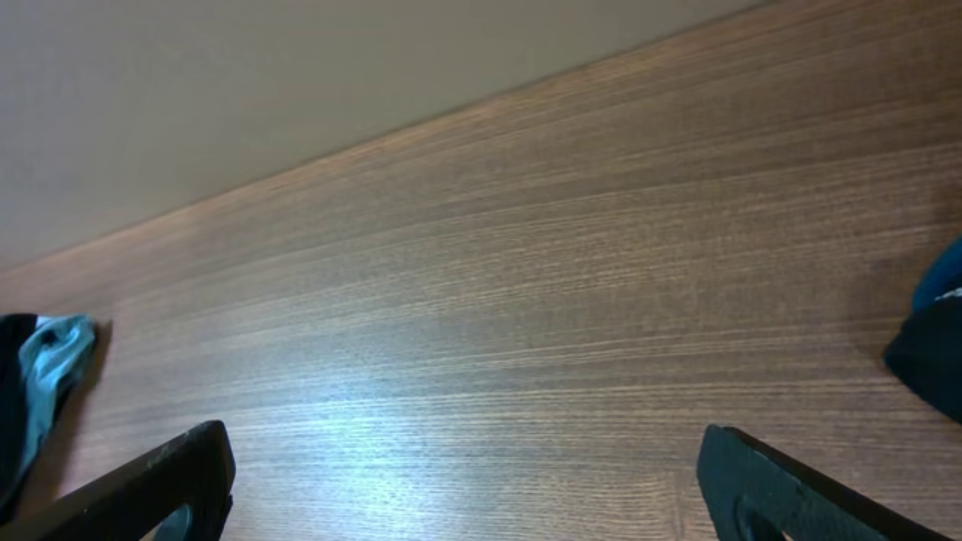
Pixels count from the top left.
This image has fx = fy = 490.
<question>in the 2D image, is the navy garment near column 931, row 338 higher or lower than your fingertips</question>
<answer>higher</answer>
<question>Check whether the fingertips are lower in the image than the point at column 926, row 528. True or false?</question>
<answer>false</answer>
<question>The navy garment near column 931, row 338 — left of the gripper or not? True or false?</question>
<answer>false</answer>
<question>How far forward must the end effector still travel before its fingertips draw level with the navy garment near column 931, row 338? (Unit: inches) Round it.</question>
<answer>4</answer>
